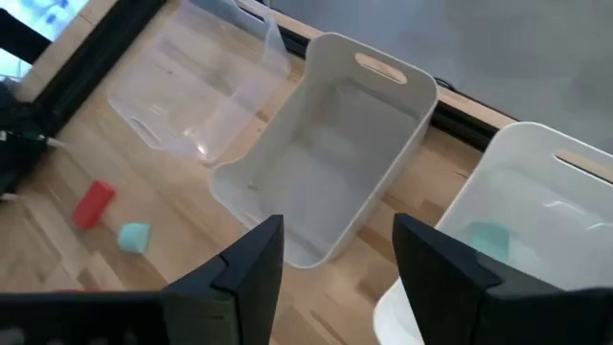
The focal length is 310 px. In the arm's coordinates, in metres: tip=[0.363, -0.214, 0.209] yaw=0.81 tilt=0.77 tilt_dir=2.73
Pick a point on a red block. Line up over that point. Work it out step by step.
Red block: at (101, 193)
Spot straight below the gripper: (393, 266)
Error right in the image ~ -0.381 m
Error up in the image ~ 0.101 m
Image right, in the arm's axes = (cos(yaw), sin(yaw)) = (cos(0.81), sin(0.81)) = (0.689, 0.724)
Image up, in the arm's axes = (-sin(yaw), cos(yaw)) = (-0.724, 0.689)
Move = error right * image right + error up * image up = -0.381 * (0.689, 0.724) + 0.101 * (-0.724, 0.689) = (-0.336, -0.206) m
Goal = tip + move = (0.363, -0.214) + (-0.336, -0.206) = (0.027, -0.420) m
Length of the move = sqrt((-0.336)**2 + (-0.206)**2) = 0.394 m
Lined up already (within 0.02 m)? 0.394 >= 0.02, so no
